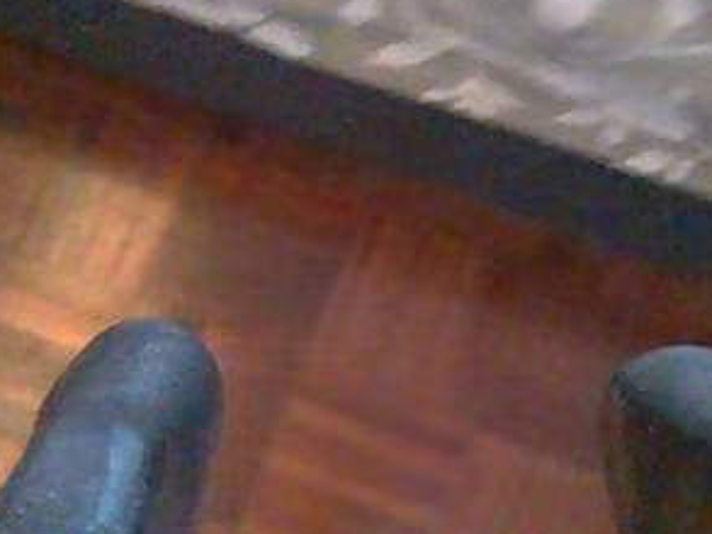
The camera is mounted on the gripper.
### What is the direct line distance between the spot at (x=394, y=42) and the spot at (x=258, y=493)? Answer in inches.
Roughly 13.5 in in a straight line.

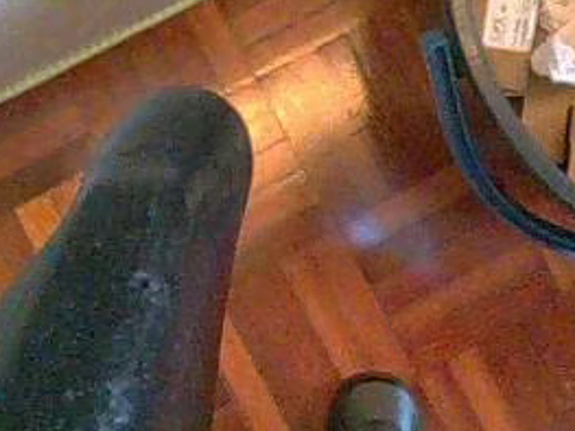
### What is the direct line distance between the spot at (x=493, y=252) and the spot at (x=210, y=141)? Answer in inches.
Roughly 23.1 in in a straight line.

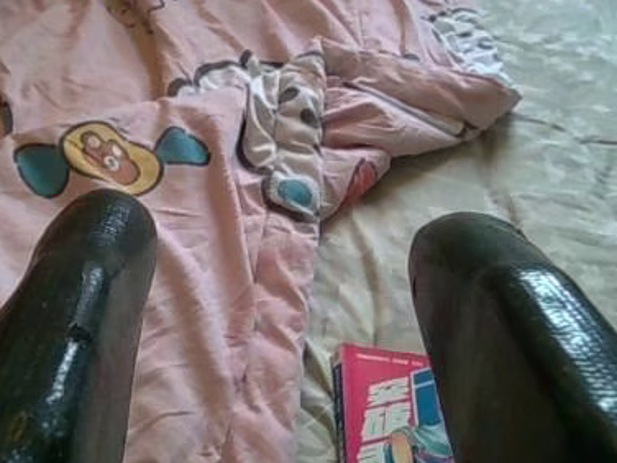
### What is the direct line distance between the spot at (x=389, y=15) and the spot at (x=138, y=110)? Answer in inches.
Roughly 17.7 in in a straight line.

